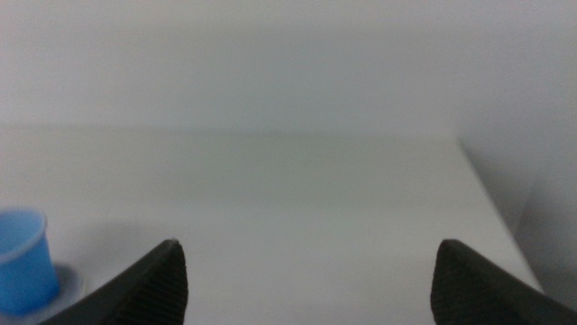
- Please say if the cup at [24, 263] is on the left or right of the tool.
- left
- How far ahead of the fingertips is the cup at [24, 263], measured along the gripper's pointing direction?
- about 174 mm
